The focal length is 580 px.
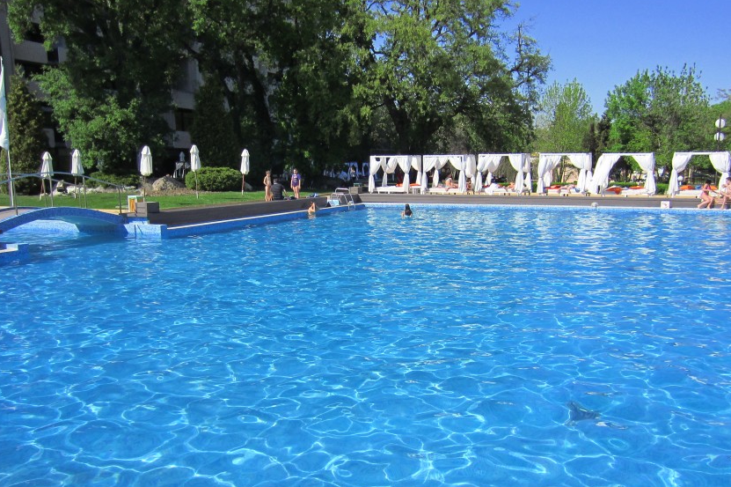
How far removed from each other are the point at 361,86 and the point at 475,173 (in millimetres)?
8665

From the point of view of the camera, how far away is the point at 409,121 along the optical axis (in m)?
39.3

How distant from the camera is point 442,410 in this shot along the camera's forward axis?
5798 mm

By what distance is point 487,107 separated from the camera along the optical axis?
3622 cm

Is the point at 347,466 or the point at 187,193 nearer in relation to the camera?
the point at 347,466

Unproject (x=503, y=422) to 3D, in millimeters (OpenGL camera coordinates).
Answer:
(1352, -1746, -5543)

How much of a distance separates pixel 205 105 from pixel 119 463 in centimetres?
3218

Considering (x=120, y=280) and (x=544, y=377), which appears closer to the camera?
(x=544, y=377)

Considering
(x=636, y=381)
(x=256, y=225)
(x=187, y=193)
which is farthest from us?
(x=187, y=193)

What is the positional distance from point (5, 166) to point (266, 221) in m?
13.4

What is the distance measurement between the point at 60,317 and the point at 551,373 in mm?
7499

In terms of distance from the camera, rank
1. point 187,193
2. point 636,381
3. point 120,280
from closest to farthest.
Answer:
point 636,381 < point 120,280 < point 187,193

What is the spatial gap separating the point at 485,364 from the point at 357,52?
32.4 metres

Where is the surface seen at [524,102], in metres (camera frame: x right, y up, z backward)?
(10.34, 9.12, -37.32)

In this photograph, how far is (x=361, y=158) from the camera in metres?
45.0

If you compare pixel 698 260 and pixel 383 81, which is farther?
pixel 383 81

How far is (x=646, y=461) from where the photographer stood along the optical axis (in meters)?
4.77

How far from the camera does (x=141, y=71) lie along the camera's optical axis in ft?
100

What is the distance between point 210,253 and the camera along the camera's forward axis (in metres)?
15.6

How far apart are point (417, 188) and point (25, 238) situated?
73.7ft

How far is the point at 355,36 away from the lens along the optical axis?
37.7m

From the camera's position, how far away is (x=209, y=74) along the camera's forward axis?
35.4 m

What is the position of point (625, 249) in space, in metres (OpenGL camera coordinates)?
(7.18, -0.17, -15.66)
